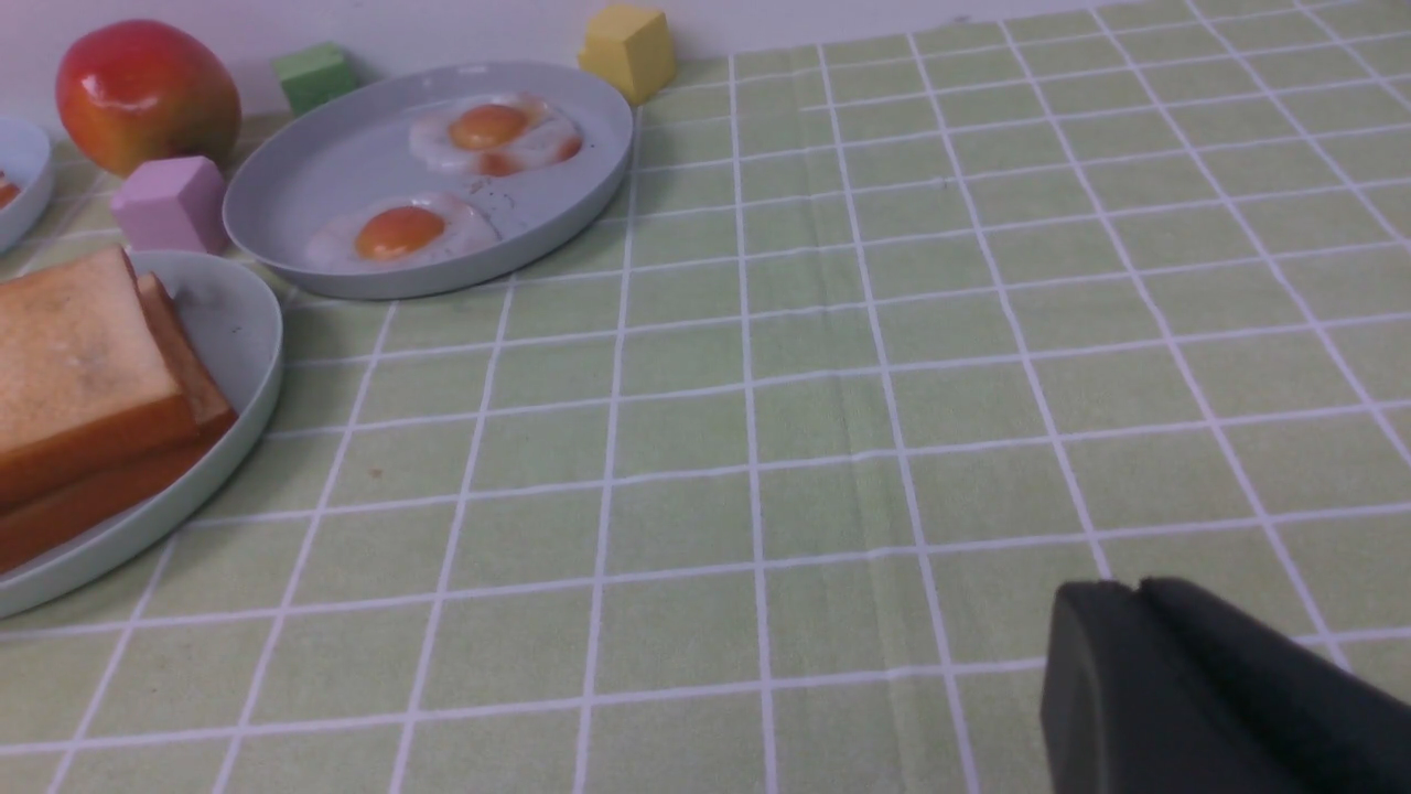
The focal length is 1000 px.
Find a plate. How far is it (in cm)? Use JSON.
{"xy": [335, 163], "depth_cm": 50.1}
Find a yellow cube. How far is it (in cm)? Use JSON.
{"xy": [629, 53], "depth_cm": 50.1}
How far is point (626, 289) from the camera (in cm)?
40.1
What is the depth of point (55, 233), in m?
0.493
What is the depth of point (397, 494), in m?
0.332
